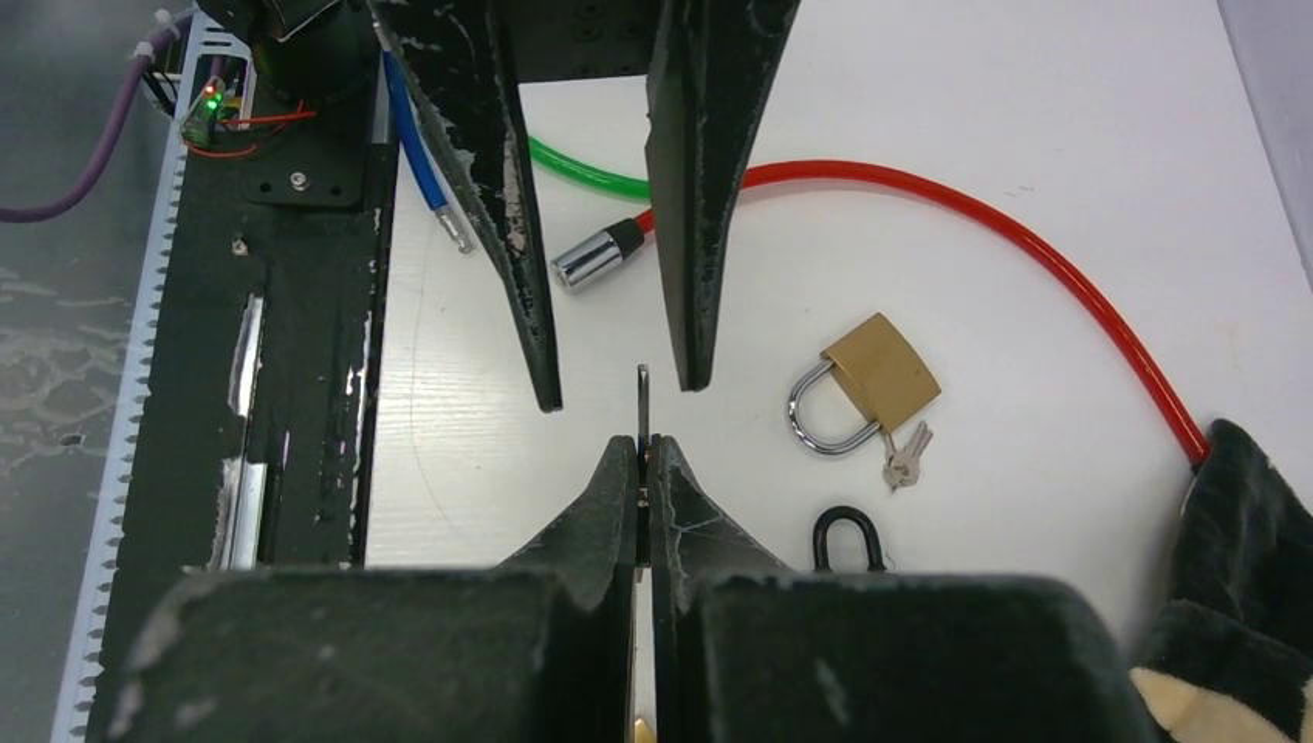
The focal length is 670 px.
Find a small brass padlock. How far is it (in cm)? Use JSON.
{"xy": [872, 362], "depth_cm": 42.8}
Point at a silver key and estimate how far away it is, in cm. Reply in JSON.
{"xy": [905, 460], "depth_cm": 42.6}
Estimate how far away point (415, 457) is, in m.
0.381
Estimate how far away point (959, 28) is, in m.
0.547
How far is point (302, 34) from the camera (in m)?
0.371
